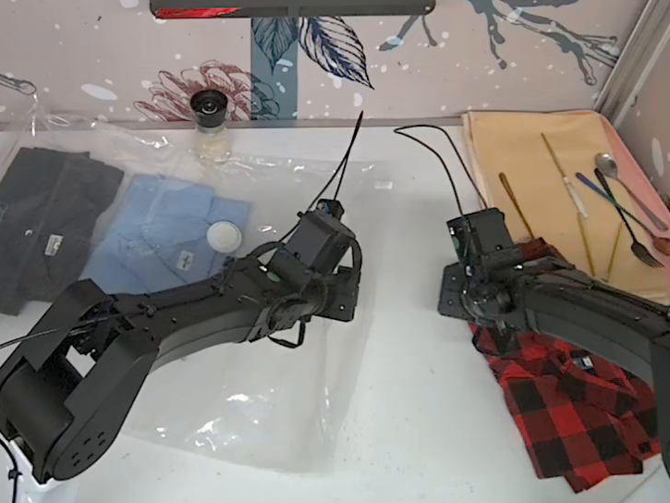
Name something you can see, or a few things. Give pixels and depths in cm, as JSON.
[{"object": "clear plastic vacuum bag", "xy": [141, 209], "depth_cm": 105.3}, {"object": "gold chopstick", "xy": [582, 214], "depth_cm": 109.3}, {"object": "silver spoon", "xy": [606, 165], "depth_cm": 115.7}, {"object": "white bag valve", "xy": [221, 236], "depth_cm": 104.3}, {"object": "gold spoon", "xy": [505, 186], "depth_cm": 114.0}, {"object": "black spoon", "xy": [640, 253], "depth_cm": 105.0}]
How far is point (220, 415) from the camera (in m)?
0.879
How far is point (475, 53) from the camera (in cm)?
120.0
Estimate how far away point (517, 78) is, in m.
1.244
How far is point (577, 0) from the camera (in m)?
1.132
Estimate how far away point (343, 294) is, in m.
0.836
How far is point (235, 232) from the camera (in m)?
1.047
